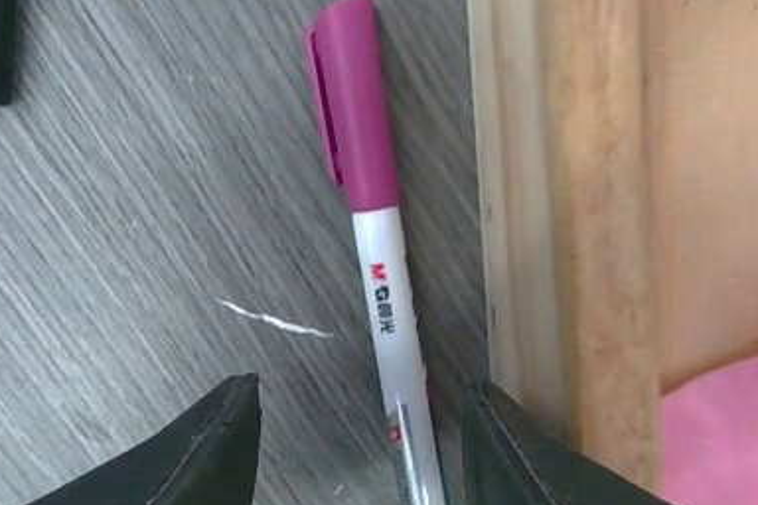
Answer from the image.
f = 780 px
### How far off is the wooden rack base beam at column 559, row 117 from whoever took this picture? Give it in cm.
I'd say 11.8cm.

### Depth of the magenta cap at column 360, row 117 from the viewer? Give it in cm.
That's 15.3cm.

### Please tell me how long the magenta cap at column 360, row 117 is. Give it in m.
I'd guess 0.041m.

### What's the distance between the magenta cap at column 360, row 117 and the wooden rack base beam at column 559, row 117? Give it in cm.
Close to 4.8cm.

